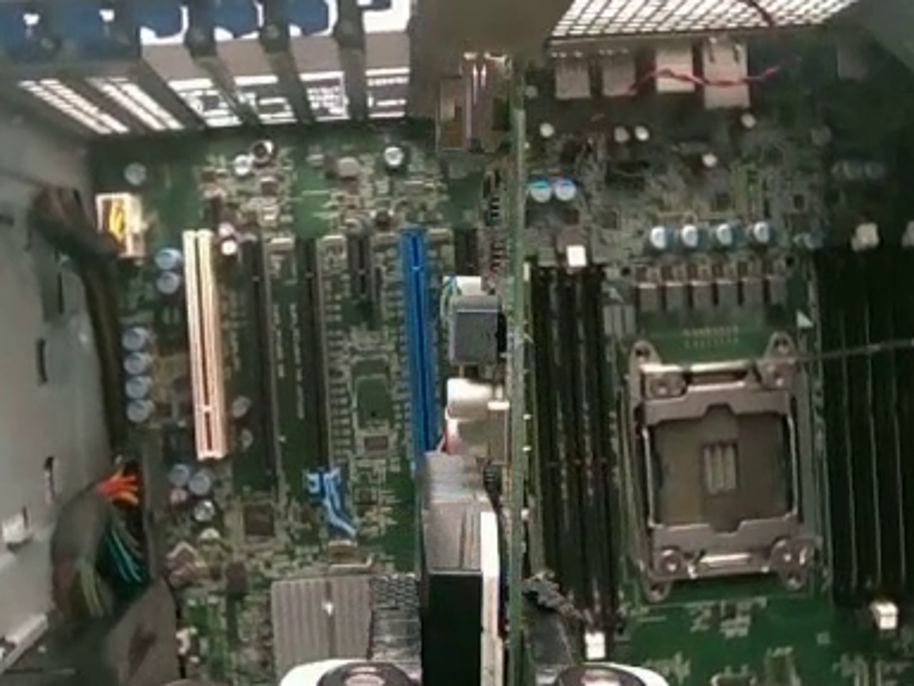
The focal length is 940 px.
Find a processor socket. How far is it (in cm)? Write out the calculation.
Location: (722, 448)
Opposite edges: (715, 364), (731, 576)
Apparent span = √((731 − 715)² + (576 − 364)²) = 213 px
Actual span ≈ 8.4 cm
Distance = focal length × actual span / apparent span = 940 × 8.4 / 213 = 37.1 cm
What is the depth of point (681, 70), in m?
0.34
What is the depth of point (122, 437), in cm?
35.9
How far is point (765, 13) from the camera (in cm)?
31.8
